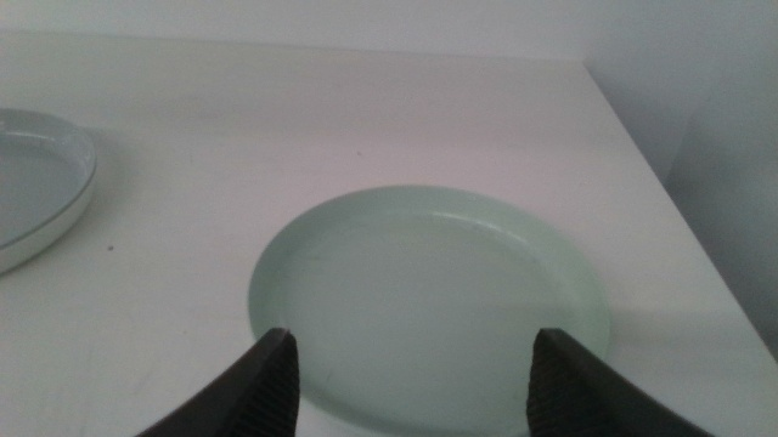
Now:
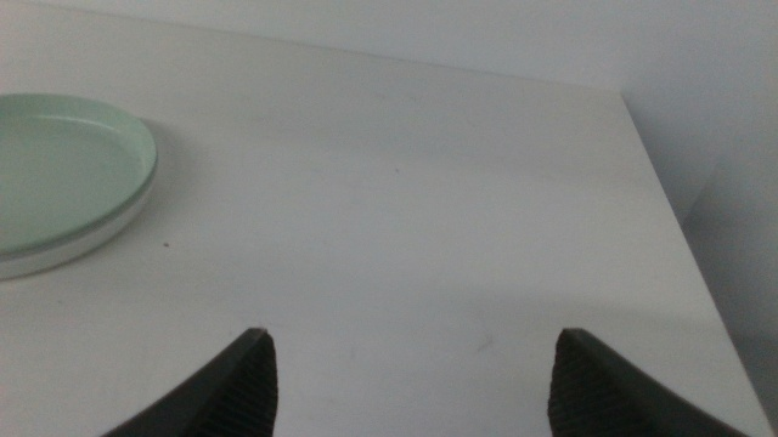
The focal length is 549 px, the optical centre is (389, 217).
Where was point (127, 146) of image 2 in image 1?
[64, 153]
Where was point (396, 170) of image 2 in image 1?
[358, 151]
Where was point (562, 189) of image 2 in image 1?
[534, 155]
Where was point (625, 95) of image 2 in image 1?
[588, 61]
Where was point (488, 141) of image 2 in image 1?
[452, 115]
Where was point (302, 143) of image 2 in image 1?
[255, 135]
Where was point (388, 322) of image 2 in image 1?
[360, 303]
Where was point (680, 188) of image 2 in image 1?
[654, 153]
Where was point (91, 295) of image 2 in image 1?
[26, 309]
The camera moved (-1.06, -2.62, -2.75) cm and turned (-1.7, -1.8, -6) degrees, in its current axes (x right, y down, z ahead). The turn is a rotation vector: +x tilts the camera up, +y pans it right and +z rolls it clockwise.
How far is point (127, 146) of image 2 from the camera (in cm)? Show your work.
Same point in image 1: (64, 153)
Lens distortion: small
With the camera's turn undone = (64, 153) rotated by (1.7, 1.8, 6) degrees = (95, 105)
Shift in y = 105 - 146 = -41 px
Pixels from centre = 105 - 217 = -112 px
Depth = (focal length * move down - pixels from centre * move ahead) / shift = (549 * (-2.62) - (-112) * (-2.75)) / (-41) = (-1438.38 - 308) / (-41) = -1746.38 / (-41) = 42.6 cm
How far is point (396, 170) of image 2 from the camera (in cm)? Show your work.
Same point in image 1: (358, 151)
Lens distortion: small
With the camera's turn undone = (358, 151) rotated by (1.7, 1.8, 6) degrees = (383, 133)
Shift in y = 133 - 170 = -37 px
Pixels from centre = 133 - 217 = -84 px
Depth = (focal length * move down - pixels from centre * move ahead) / shift = (549 * (-2.62) - (-84) * (-2.75)) / (-37) = (-1438.38 - 231) / (-37) = -1669.38 / (-37) = 45.1 cm
